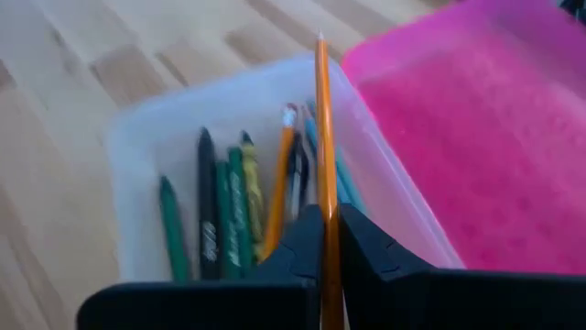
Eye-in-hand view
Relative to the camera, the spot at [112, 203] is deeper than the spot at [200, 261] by 0.9 inches.
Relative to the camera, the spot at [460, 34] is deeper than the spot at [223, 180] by 2.0 inches.
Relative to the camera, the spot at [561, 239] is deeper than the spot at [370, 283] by 3.8 inches.
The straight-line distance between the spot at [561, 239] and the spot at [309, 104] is 6.4 inches.
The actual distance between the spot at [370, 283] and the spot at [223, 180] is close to 4.8 inches.
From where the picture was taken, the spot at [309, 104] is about 7.9 inches away.
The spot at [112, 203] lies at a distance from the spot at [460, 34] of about 10.3 inches.
